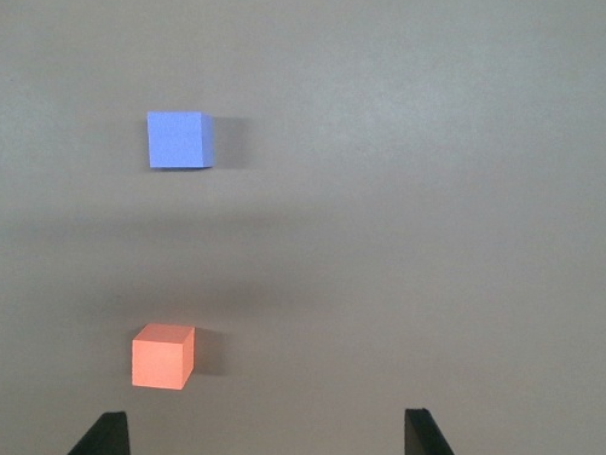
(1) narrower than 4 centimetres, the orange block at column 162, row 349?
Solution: no
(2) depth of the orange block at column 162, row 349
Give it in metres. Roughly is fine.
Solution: Its depth is about 0.56 metres.
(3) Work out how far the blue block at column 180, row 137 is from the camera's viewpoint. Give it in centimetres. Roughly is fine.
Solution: The camera is 51 centimetres from the blue block at column 180, row 137.
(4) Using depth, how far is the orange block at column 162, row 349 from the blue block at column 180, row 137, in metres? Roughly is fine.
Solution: roughly 0.25 metres
